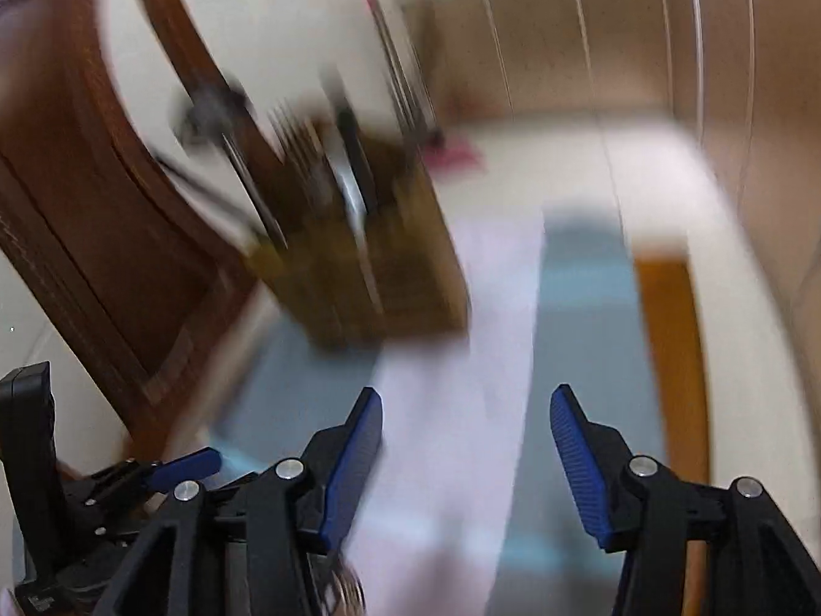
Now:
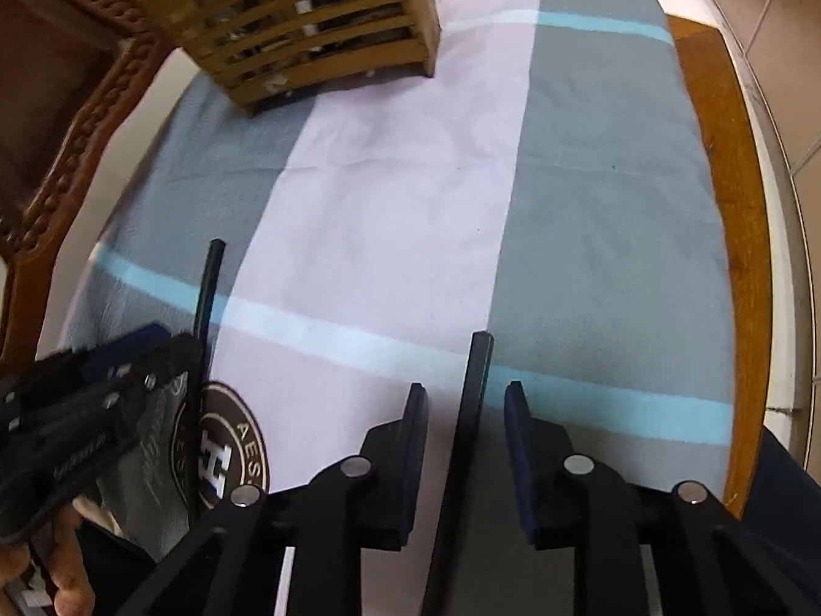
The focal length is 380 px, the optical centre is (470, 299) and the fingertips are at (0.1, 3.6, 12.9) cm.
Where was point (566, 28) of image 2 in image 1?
[557, 306]
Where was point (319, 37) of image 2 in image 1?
[382, 305]
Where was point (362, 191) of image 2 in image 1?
[422, 425]
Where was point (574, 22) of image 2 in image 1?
[563, 299]
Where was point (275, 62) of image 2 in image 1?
[348, 316]
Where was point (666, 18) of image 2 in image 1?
[635, 269]
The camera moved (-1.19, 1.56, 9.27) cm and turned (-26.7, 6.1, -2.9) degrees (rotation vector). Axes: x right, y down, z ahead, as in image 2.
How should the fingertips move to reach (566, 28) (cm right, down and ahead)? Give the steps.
In image 1: (557, 306)
Lens distortion: too large to triangulate
Depth ≈ 17.2 cm
Right of the camera ≈ 5.5 cm
Down from the camera ≈ -15.6 cm
Offset = (right, down, depth) - fingertips = (5.5, -15.6, 17.2) - (0.1, 3.6, 12.9) = (5.4, -19.2, 4.3) cm
If I closed now, would that point be between the fingertips? no
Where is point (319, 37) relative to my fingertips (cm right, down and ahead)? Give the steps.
In image 1: (382, 305)
Lens distortion: too large to triangulate
Depth ≈ 15.3 cm
Right of the camera ≈ -7.9 cm
Down from the camera ≈ -13.8 cm
Offset = (right, down, depth) - fingertips = (-7.9, -13.8, 15.3) - (0.1, 3.6, 12.9) = (-8.0, -17.4, 2.4) cm
If I closed now, would that point be between the fingertips? no
